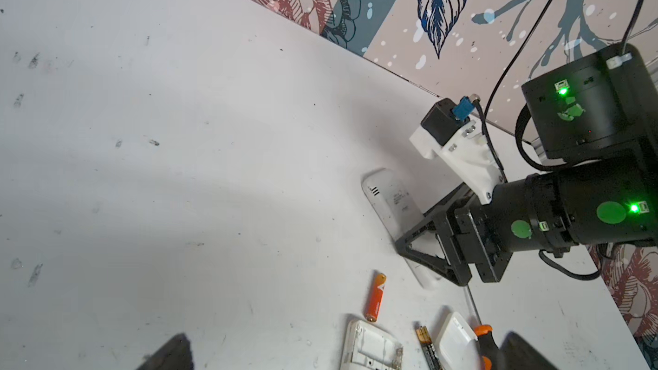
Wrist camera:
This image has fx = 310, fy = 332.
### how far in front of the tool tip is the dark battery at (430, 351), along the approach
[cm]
around 12.9 centimetres

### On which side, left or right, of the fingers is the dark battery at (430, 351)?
right

